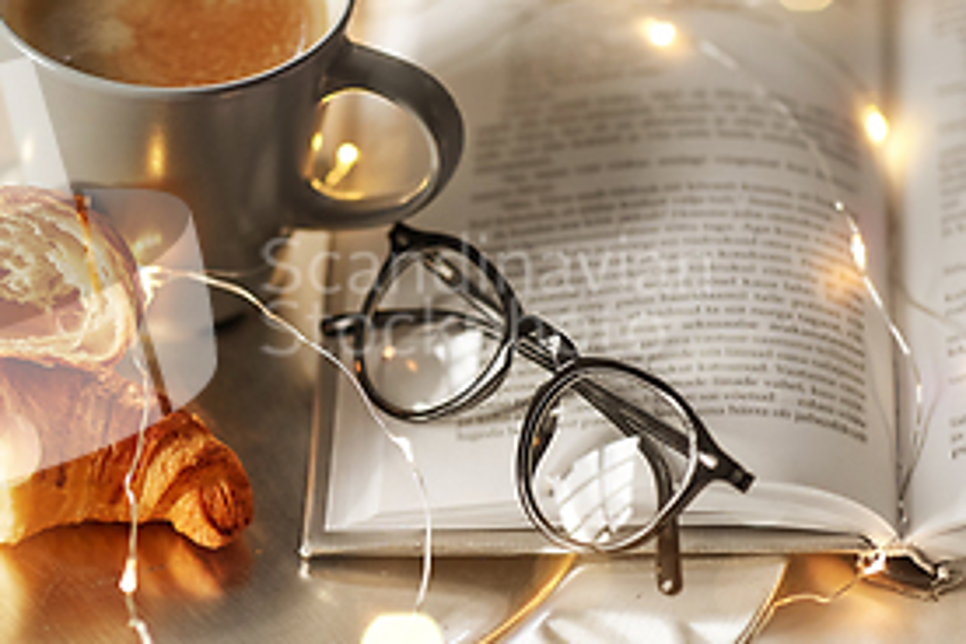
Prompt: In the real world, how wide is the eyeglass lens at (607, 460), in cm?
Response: 4.8 centimetres

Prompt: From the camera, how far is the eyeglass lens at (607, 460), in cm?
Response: 52.9 centimetres

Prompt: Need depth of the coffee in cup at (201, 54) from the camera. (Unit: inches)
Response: 21.5 inches

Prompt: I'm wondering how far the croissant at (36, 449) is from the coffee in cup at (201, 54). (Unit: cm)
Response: 12.4 centimetres

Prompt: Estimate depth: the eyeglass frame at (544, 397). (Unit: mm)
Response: 534 millimetres

